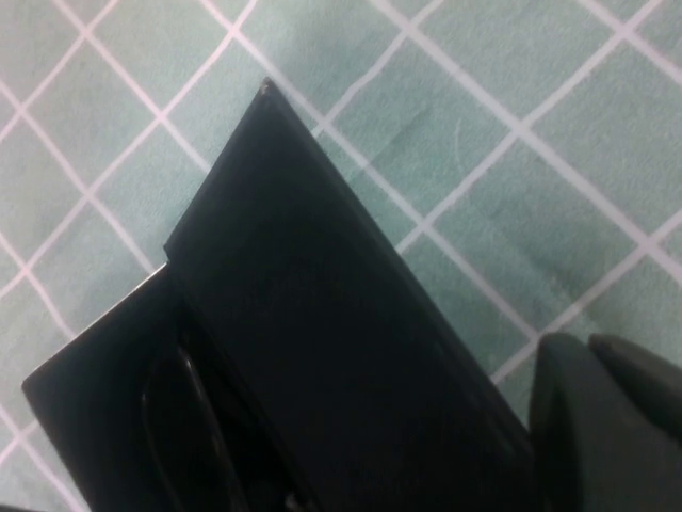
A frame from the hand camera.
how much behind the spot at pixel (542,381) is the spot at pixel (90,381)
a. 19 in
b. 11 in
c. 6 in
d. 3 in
d. 3 in
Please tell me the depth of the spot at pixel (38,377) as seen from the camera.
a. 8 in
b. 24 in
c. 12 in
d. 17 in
a. 8 in
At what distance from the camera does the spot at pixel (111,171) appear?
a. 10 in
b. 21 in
a. 10 in
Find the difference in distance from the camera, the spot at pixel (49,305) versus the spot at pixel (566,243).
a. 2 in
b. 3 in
a. 2 in
